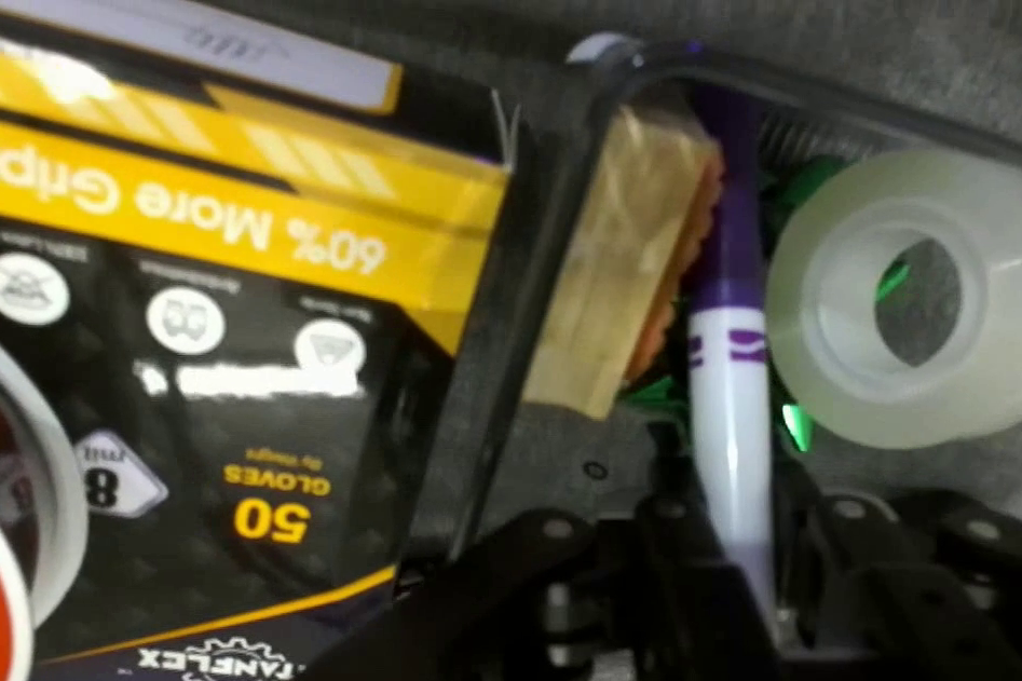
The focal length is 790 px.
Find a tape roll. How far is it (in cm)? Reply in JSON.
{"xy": [922, 195], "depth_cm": 13.9}
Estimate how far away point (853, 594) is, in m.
0.10
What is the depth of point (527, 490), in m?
0.22
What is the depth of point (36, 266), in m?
0.12
